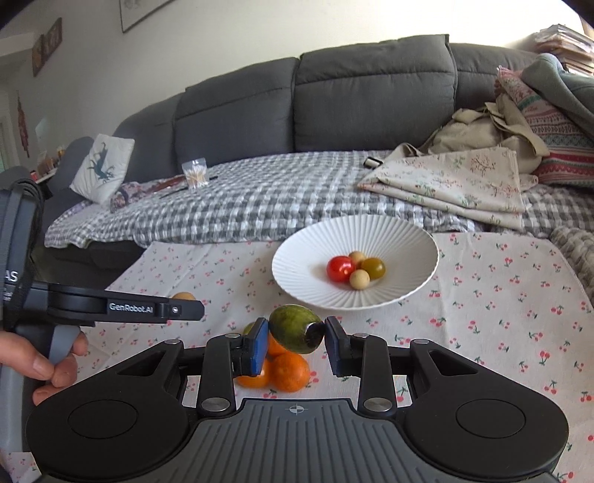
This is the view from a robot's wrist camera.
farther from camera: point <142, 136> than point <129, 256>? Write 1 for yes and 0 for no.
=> 1
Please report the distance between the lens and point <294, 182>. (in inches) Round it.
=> 23 inches
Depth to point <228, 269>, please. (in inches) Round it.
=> 18 inches
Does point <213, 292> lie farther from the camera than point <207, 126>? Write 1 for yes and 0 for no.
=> 0
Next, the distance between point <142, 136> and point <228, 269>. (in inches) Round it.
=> 46 inches
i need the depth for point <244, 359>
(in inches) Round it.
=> 4 inches
